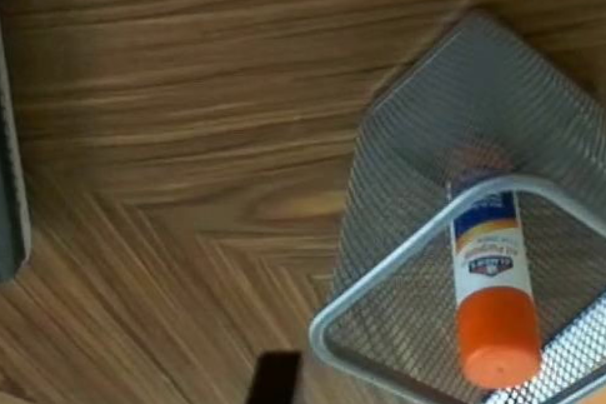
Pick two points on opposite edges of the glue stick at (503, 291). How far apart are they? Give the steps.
Actual size: about 2.6 cm
Edge pixels: (456, 299), (532, 287)
Apparent size = sqrt((532 - 456)^2 + (299 - 287)^2) = 77 px
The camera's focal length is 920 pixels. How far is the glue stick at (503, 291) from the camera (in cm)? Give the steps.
Distance = focal length * actual size / apparent size = 920 * 2.6 / 77 = 31.1 cm
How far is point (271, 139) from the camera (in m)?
0.36
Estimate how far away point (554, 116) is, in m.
0.29
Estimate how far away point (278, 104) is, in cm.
35.0
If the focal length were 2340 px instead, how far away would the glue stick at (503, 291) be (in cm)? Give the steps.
Distance = focal length * actual size / apparent size = 2340 * 2.6 / 77 = 79.0 cm
